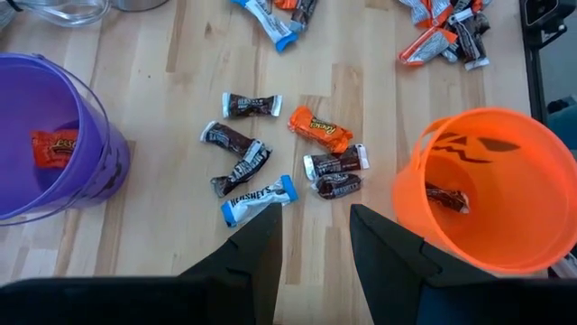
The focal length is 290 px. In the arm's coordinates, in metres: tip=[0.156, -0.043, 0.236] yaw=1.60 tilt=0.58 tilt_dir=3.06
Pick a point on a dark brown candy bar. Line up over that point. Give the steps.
Dark brown candy bar: pixel (335, 185)
Spot straight below the gripper: (286, 228)
Error right in the picture ≈ 0.057 m
Error up in the picture ≈ 0.048 m
Picture right, in the arm's axes = (cos(yaw), sin(yaw)) = (cos(1.60), sin(1.60)) = (-0.029, 1.000)
Picture up, in the arm's axes = (-sin(yaw), cos(yaw)) = (-1.000, -0.029)
Move = error right · picture right + error up · picture up = 0.057 · (-0.029, 1.000) + 0.048 · (-1.000, -0.029) = (-0.050, 0.056) m
Goal = tip + move = (0.156, -0.043) + (-0.050, 0.056) = (0.106, 0.013) m
Distance to move = √((-0.050)² + 0.056²) = 0.075 m
Lined up before moving (within 0.02 m)? 0.075 ≥ 0.02, so no
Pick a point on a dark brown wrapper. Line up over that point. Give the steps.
Dark brown wrapper: pixel (352, 161)
Spot straight below the gripper: (286, 228)
Error right in the picture ≈ 0.081 m
Error up in the picture ≈ 0.081 m
Picture right, in the arm's axes = (cos(yaw), sin(yaw)) = (cos(1.60), sin(1.60)) = (-0.029, 1.000)
Picture up, in the arm's axes = (-sin(yaw), cos(yaw)) = (-1.000, -0.029)
Move = error right · picture right + error up · picture up = 0.081 · (-0.029, 1.000) + 0.081 · (-1.000, -0.029) = (-0.083, 0.079) m
Goal = tip + move = (0.156, -0.043) + (-0.083, 0.079) = (0.073, 0.036) m
Distance to move = √((-0.083)² + 0.079²) = 0.115 m
Lined up before moving (within 0.02 m)? 0.115 ≥ 0.02, so no
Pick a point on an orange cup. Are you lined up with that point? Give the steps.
Orange cup: pixel (493, 156)
Spot straight below the gripper: (286, 228)
Error right in the picture ≈ 0.230 m
Error up in the picture ≈ 0.075 m
Picture right, in the arm's axes = (cos(yaw), sin(yaw)) = (cos(1.60), sin(1.60)) = (-0.029, 1.000)
Picture up, in the arm's axes = (-sin(yaw), cos(yaw)) = (-1.000, -0.029)
Move = error right · picture right + error up · picture up = 0.230 · (-0.029, 1.000) + 0.075 · (-1.000, -0.029) = (-0.082, 0.228) m
Goal = tip + move = (0.156, -0.043) + (-0.082, 0.228) = (0.074, 0.185) m
Distance to move = √((-0.082)² + 0.228²) = 0.242 m
Lined up (within 0.02 m)? 0.242 ≥ 0.02, so no
